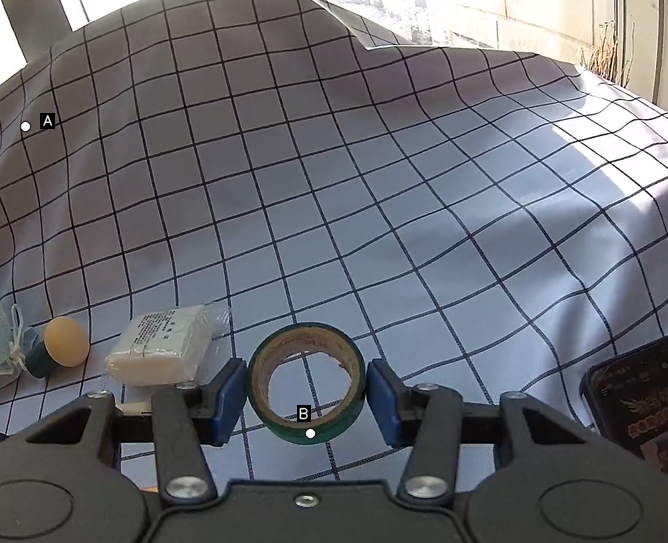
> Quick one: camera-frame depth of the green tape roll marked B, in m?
about 0.117 m
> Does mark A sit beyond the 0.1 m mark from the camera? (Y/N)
Y
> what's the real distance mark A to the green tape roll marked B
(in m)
about 0.358 m
